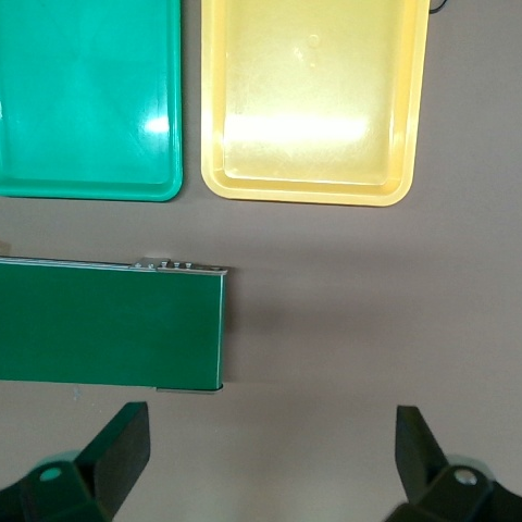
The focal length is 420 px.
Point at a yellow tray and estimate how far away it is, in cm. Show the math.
Position in the image: (312, 82)
Endpoints: (202, 102), (419, 102)
Size in pixels = 419 − 202 = 217 px
True size ≈ 26.3 cm
Depth = focal length × true size ÷ size in pixels = 420 × 26.3 ÷ 217 = 50.9 cm
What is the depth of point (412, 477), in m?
0.12
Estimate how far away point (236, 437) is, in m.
0.61
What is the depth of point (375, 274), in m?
0.57
